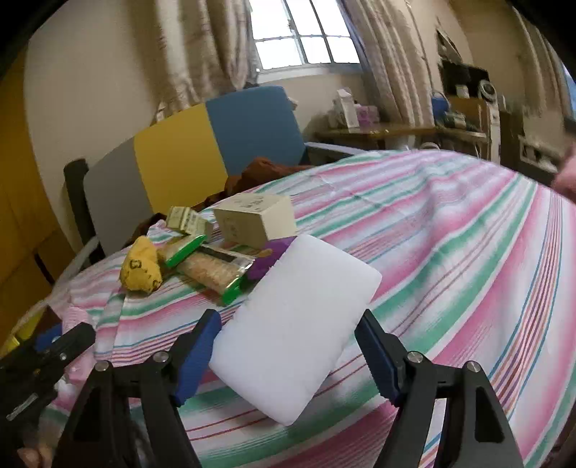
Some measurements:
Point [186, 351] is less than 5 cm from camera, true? Nope.
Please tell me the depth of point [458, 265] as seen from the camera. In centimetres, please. 15.0 cm.
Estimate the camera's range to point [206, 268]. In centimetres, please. 22.0 cm.
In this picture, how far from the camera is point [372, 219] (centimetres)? 25.9 cm.
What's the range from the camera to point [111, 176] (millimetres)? 758 mm.
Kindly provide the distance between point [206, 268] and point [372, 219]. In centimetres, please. 20.2 cm.
